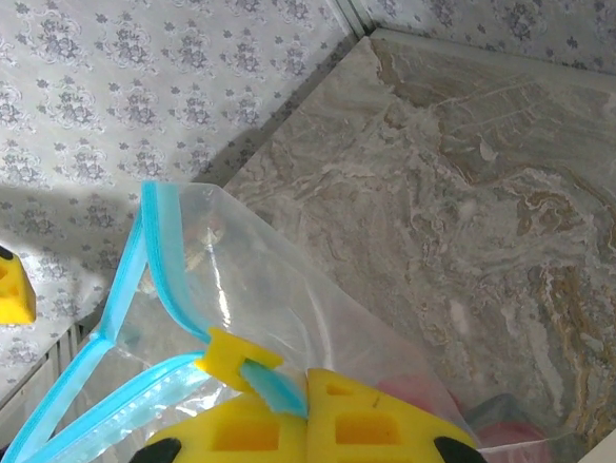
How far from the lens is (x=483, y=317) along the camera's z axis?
1.140ft

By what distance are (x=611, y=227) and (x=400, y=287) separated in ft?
0.588

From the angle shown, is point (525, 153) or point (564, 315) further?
point (525, 153)

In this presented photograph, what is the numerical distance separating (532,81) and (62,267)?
0.720 metres

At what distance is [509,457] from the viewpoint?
289 millimetres

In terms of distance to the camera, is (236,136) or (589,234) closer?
(589,234)

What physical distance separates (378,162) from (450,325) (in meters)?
0.226

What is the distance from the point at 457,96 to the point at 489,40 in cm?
9.0

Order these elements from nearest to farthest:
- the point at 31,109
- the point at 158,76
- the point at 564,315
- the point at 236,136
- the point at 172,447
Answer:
the point at 172,447 → the point at 564,315 → the point at 31,109 → the point at 158,76 → the point at 236,136

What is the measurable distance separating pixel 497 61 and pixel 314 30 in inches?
12.69

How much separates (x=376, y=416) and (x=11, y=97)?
0.640 meters

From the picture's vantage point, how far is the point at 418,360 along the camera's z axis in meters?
0.360

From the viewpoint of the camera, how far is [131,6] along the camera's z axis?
545mm

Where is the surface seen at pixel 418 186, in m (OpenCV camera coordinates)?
(0.122, -0.050, 0.456)

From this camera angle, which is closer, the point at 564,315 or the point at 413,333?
the point at 564,315

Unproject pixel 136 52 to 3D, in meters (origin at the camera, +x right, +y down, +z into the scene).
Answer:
(-0.241, -0.252, 0.574)

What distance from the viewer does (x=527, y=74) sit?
1.485 ft

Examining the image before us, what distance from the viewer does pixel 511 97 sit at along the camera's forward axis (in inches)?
17.58

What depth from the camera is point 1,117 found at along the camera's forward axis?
1.745 ft

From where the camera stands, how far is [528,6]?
0.426 meters

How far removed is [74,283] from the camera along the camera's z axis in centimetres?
69.4

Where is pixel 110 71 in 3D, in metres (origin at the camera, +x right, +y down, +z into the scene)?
(-0.276, -0.224, 0.569)

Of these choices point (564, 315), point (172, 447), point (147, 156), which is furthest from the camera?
point (147, 156)
